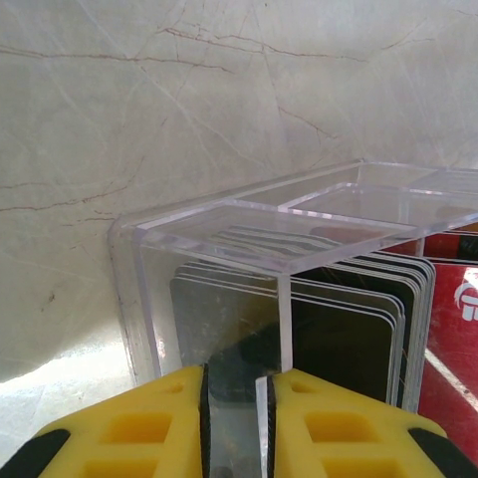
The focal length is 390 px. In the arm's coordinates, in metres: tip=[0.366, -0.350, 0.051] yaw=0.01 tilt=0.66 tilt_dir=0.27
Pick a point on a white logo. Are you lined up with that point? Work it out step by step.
White logo: at (472, 299)
Where the gripper would land if lowered straight down: (237, 388)
Gap right in the picture: about 0.050 m
Gap up in the picture: about 0.019 m
Picture right, in the arm's axes = (cos(yaw), sin(yaw)) = (cos(0.01), sin(0.01)) = (1.000, 0.010)
Picture up, in the arm's axes = (-sin(yaw), cos(yaw)) = (-0.010, 1.000)
Move = gap right * picture right + gap up * picture up = 0.050 * (1.000, 0.010) + 0.019 * (-0.010, 1.000) = (0.050, 0.019) m
Target = tip + move = (0.366, -0.350) + (0.050, 0.019) = (0.416, -0.331) m
Distance to move = sqrt(0.050^2 + 0.019^2) = 0.053 m
Lined up (within 0.02 m)? 0.053 >= 0.02, so no
